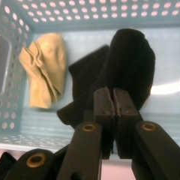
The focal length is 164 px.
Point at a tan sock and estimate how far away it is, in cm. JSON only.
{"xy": [45, 70], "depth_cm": 21.4}
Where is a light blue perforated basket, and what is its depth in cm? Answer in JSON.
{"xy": [86, 11], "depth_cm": 24.4}
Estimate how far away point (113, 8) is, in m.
0.234
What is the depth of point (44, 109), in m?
0.267
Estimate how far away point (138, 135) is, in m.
0.067
